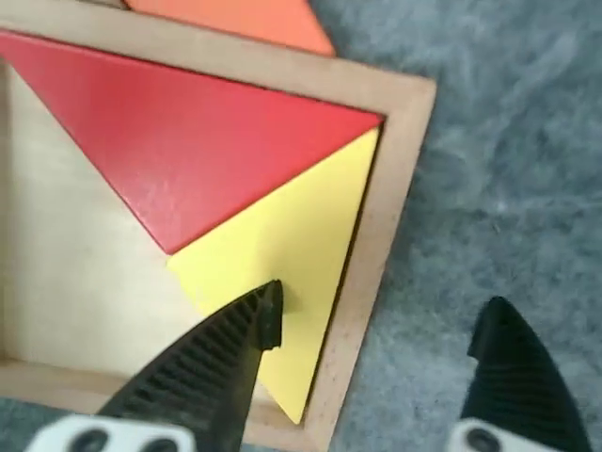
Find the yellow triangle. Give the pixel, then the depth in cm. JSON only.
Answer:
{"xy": [293, 253], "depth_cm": 12.7}

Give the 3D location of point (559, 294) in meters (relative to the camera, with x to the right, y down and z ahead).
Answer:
(0.079, 0.022, 0.129)

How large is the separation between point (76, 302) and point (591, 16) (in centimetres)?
17.3

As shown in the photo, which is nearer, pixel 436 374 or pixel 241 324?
pixel 241 324

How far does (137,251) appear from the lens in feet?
0.461

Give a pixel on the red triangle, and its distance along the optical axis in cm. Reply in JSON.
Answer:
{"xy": [187, 142], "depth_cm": 11.9}

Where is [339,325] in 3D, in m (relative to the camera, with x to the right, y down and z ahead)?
(0.013, 0.033, 0.133)

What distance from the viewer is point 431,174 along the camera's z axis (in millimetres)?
120

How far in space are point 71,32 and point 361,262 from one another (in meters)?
0.101

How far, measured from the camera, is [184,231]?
127 millimetres

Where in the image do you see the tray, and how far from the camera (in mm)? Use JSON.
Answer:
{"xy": [396, 187], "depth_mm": 117}

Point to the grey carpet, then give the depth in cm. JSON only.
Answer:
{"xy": [507, 142], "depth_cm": 11.6}

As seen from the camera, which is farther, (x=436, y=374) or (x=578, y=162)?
(x=436, y=374)

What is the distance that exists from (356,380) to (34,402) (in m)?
0.118

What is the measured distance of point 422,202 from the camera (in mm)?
123

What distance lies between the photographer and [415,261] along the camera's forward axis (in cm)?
12.9

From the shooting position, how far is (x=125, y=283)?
14.4 cm

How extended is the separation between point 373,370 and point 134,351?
3.29 inches

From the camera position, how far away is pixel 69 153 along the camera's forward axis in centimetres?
13.5

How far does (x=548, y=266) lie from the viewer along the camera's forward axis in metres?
0.126

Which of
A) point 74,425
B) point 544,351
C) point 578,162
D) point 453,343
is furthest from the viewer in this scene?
point 453,343
